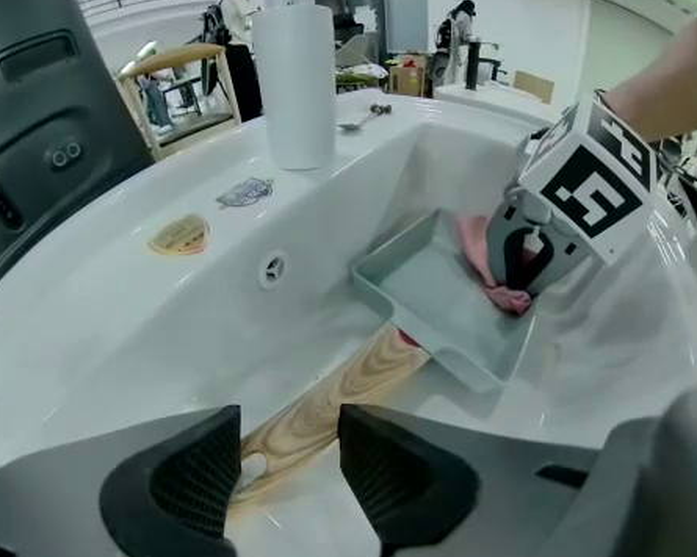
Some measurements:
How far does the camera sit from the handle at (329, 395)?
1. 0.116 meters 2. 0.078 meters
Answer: 1. 0.116 meters
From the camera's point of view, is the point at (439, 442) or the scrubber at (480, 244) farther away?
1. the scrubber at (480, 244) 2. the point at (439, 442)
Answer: 1. the scrubber at (480, 244)
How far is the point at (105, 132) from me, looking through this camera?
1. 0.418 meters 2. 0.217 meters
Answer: 2. 0.217 meters
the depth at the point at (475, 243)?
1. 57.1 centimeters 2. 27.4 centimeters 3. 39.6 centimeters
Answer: 2. 27.4 centimeters
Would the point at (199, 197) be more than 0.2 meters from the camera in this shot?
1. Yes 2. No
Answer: 2. No
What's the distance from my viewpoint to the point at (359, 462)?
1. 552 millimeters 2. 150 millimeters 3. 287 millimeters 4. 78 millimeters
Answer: 4. 78 millimeters
